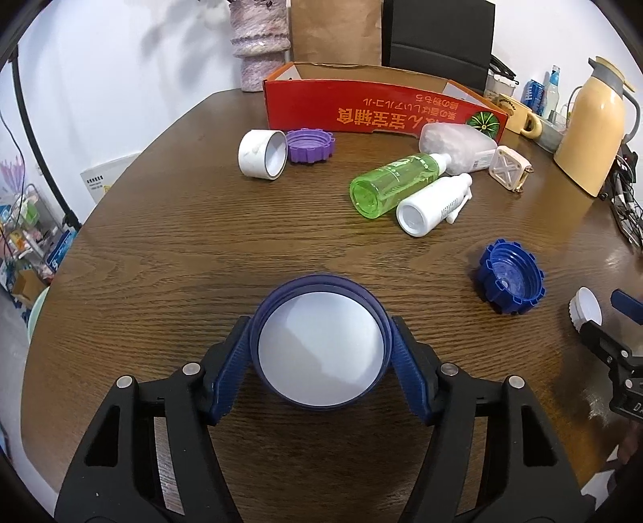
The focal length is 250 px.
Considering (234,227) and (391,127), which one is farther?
(391,127)

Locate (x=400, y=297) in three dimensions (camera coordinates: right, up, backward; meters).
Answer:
(0.047, -0.024, -0.137)

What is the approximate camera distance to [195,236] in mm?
168

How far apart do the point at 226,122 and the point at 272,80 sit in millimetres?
132

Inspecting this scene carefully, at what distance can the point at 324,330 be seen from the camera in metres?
0.114

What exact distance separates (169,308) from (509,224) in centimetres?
28.1

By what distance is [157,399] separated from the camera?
57 millimetres

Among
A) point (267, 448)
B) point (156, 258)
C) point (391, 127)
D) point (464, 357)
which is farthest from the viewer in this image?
point (391, 127)

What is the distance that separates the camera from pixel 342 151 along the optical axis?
9.68 inches

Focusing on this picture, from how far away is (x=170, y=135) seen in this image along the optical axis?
31.4 cm

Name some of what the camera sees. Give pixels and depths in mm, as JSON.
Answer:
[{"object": "red cardboard box", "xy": [381, 108], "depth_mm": 250}, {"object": "green bottle", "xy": [396, 183], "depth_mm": 162}, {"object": "purple cap", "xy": [309, 145], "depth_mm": 221}, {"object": "white spray bottle", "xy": [432, 205], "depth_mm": 151}, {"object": "tape roll", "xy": [263, 155], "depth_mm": 180}]

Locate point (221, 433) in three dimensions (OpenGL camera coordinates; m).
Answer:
(-0.047, -0.084, -0.088)

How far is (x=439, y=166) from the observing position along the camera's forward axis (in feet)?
0.634

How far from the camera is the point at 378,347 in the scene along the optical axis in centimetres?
10.7

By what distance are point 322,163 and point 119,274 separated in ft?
0.673

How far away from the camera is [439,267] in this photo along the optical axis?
0.150m

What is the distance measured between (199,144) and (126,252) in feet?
0.608

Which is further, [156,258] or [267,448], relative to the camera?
[156,258]
